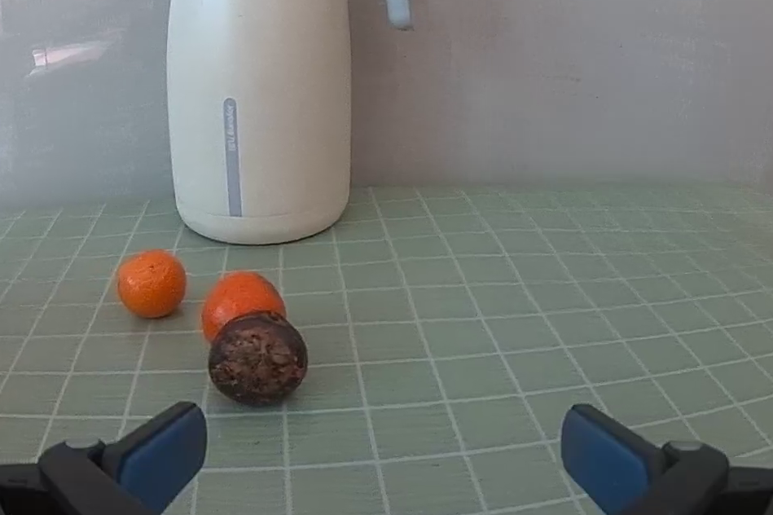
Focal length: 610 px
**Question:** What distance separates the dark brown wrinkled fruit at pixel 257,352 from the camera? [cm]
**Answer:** 25.3 centimeters

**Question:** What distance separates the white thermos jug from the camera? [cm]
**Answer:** 35.4 centimeters

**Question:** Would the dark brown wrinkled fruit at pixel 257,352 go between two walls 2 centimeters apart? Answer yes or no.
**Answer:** no

